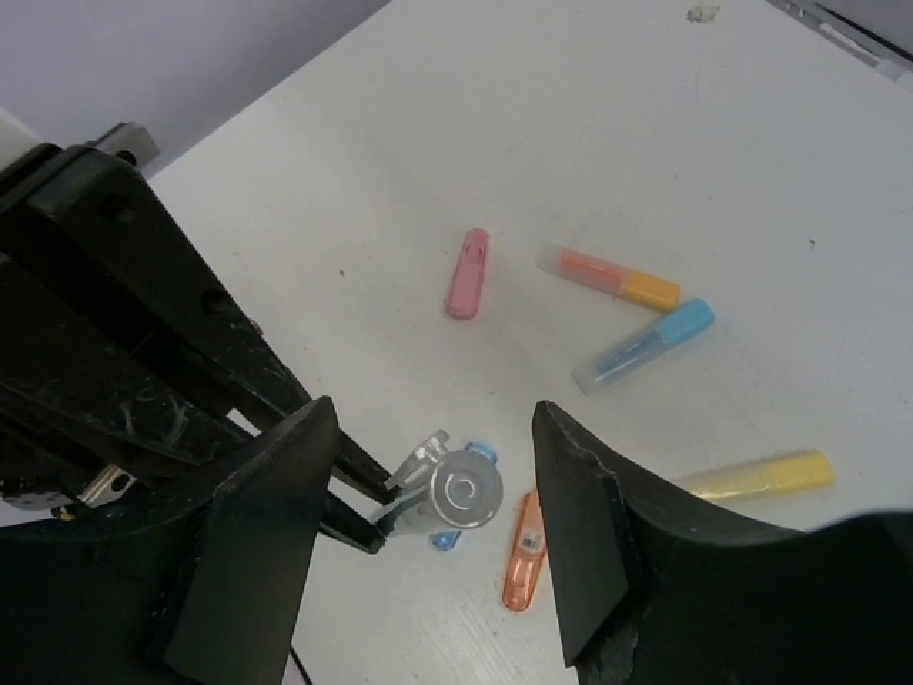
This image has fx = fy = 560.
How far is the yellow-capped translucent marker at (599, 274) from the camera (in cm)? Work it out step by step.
Real size ≈ 12.2 cm
Endpoints: (539, 256), (678, 299)
Size in pixels = sqrt((678 - 539)^2 + (299 - 256)^2) = 145 px
Depth = focal length * real size / size in pixels = 560 * 12.2 / 145 = 47.1 cm
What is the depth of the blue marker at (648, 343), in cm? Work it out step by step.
Real size ≈ 11.9 cm
Endpoints: (579, 384), (709, 308)
Size in pixels = sqrt((709 - 579)^2 + (384 - 308)^2) = 151 px
Depth = focal length * real size / size in pixels = 560 * 11.9 / 151 = 44.1 cm
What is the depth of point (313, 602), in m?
0.440
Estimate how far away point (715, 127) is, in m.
0.507
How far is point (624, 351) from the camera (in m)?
0.448
